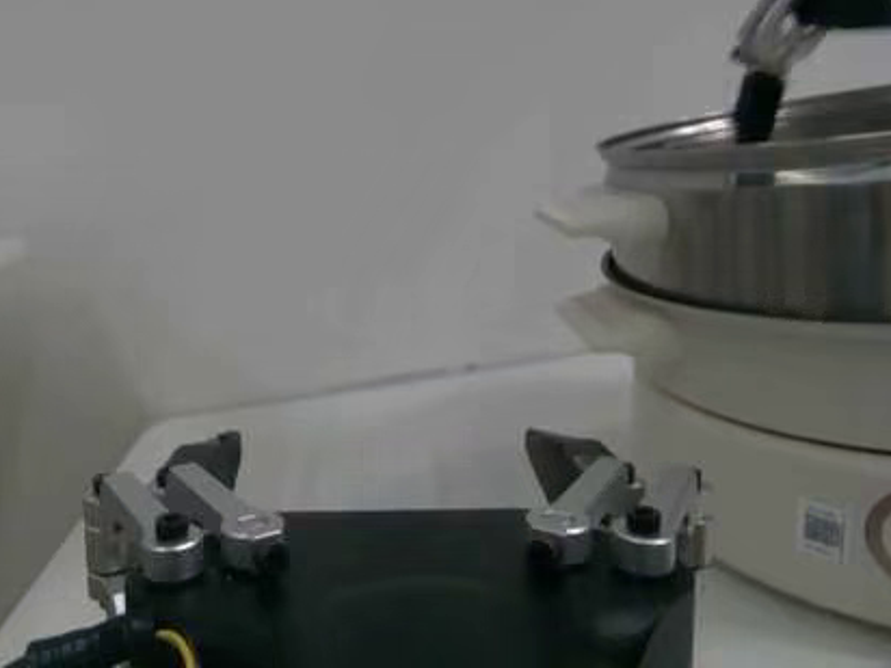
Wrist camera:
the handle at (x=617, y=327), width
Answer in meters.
That'd be about 0.03 m.
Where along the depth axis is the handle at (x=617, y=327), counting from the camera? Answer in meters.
It's 0.35 m away.
